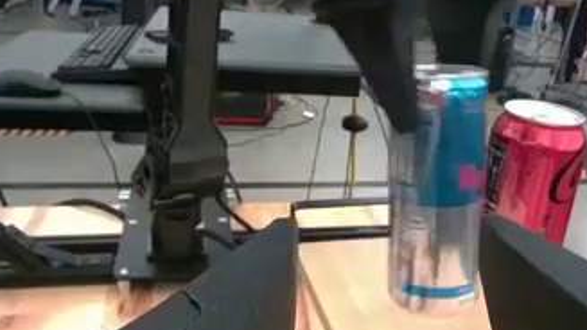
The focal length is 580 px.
Of the red can at (541, 173) and the slim blue-and-silver can at (438, 191), the manipulator's fingertips sit nearer to the slim blue-and-silver can.
